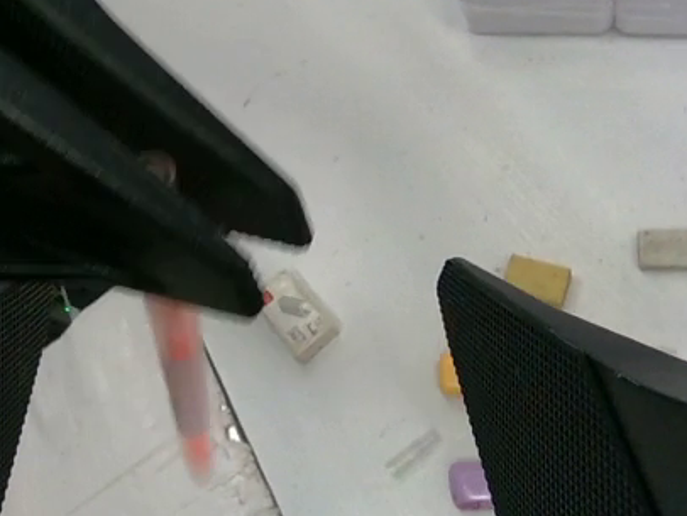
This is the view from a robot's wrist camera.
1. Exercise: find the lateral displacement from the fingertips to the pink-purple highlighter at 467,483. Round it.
In the left-right direction, the pink-purple highlighter at 467,483 is displaced from the claw by 11 cm right.
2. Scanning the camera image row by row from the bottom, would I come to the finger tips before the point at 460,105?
Yes.
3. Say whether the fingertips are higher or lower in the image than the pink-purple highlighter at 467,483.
The fingertips are higher in the image.
